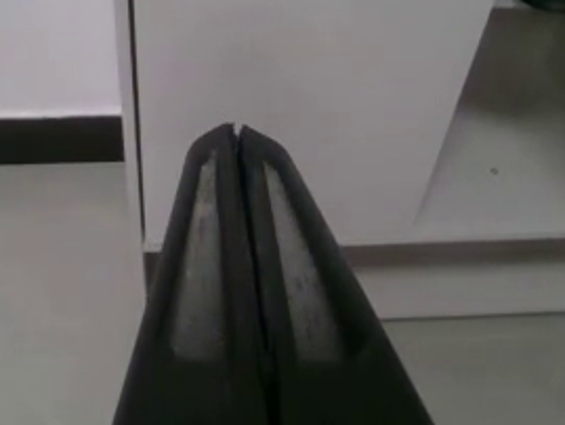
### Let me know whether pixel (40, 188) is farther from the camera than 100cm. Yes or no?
No

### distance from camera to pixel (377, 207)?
Roughly 64.2cm

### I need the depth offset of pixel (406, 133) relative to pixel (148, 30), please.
Roughly 12.8cm

